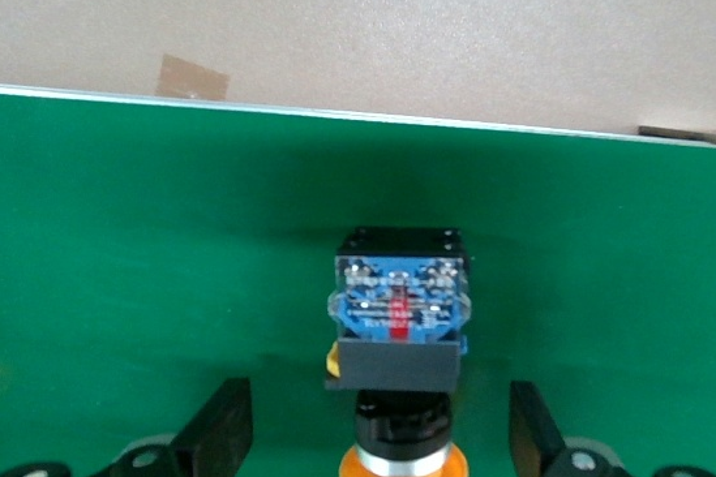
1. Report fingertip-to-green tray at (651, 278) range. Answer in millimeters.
92 millimetres.
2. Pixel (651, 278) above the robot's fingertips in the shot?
Yes.
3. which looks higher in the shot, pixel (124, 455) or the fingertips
The fingertips.
